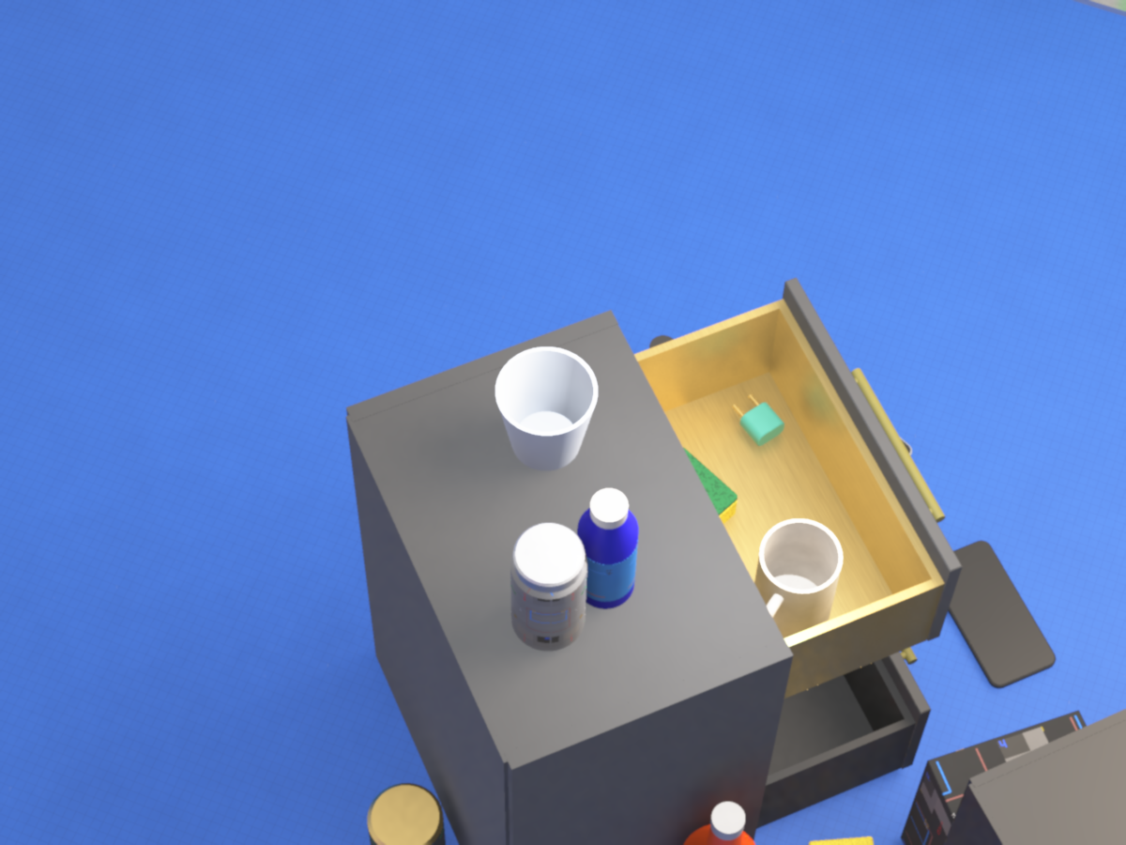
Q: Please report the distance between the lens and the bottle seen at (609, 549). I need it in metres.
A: 2.08
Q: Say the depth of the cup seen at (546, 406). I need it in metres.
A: 2.25
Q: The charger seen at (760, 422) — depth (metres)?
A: 2.42
